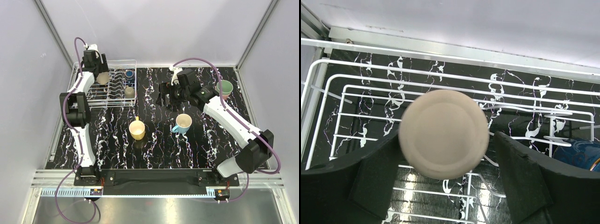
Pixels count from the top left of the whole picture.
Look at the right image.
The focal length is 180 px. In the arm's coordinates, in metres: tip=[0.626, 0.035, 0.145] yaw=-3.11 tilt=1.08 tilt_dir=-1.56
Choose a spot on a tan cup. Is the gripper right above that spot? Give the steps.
Tan cup: at (443, 134)
Going straight down, the gripper lands at: (448, 137)
Error right in the image ≈ -0.004 m
Error up in the image ≈ -0.001 m
Image right, in the arm's axes = (cos(yaw), sin(yaw)) = (cos(-3.11), sin(-3.11)) = (-1.000, -0.032)
Image up, in the arm's axes = (-sin(yaw), cos(yaw)) = (0.032, -1.000)
Move = error right × image right + error up × image up = -0.004 × (-1.000, -0.032) + (-0.001) × (0.032, -1.000) = (0.004, 0.001) m
Target = tip + move = (0.626, 0.035) + (0.004, 0.001) = (0.630, 0.036) m
Length of the move = √(0.004² + 0.001²) = 0.004 m
Lined up (within 0.02 m)? 0.004 < 0.02, so yes
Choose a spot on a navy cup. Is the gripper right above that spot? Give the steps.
Navy cup: at (581, 154)
Going straight down, the gripper lands at: (448, 137)
Error right in the image ≈ 0.154 m
Error up in the image ≈ -0.013 m
Image right, in the arm's axes = (cos(yaw), sin(yaw)) = (cos(-3.11), sin(-3.11)) = (-1.000, -0.032)
Image up, in the arm's axes = (-sin(yaw), cos(yaw)) = (0.032, -1.000)
Move = error right × image right + error up × image up = 0.154 × (-1.000, -0.032) + (-0.013) × (0.032, -1.000) = (-0.154, 0.008) m
Target = tip + move = (0.626, 0.035) + (-0.154, 0.008) = (0.472, 0.043) m
Length of the move = √((-0.154)² + 0.008²) = 0.154 m
Lined up (within 0.02 m)? 0.154 ≥ 0.02, so no
